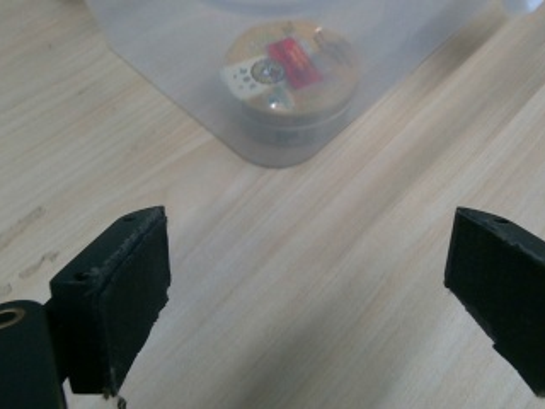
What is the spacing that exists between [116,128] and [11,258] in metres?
0.08

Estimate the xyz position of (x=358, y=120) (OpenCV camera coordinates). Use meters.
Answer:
(0.048, -0.047, 0.206)

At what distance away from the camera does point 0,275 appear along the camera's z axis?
0.17 m

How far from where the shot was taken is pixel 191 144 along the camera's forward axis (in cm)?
20.2

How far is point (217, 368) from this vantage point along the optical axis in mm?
149

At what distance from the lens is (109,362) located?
0.07 metres

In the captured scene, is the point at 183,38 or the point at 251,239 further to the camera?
the point at 183,38

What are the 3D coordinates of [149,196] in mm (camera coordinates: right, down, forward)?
(-62, -4, 187)

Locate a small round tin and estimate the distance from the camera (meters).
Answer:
(290, 80), 0.192 meters

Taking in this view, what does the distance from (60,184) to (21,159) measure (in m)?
0.03

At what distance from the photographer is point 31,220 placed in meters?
0.18

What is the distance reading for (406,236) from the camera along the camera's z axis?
0.17 m

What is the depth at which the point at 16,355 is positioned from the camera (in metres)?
0.05

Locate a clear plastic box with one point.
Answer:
(171, 58)

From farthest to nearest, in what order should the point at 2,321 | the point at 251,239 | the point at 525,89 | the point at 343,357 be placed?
1. the point at 525,89
2. the point at 251,239
3. the point at 343,357
4. the point at 2,321

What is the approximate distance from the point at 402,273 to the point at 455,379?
0.04 meters

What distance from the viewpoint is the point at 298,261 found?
0.553 ft

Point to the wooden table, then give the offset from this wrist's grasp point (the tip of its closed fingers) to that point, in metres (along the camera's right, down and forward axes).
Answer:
(43, 128), offset (-0.141, -0.051, 0.097)

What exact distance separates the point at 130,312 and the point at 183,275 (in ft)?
0.31

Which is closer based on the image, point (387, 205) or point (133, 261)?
point (133, 261)
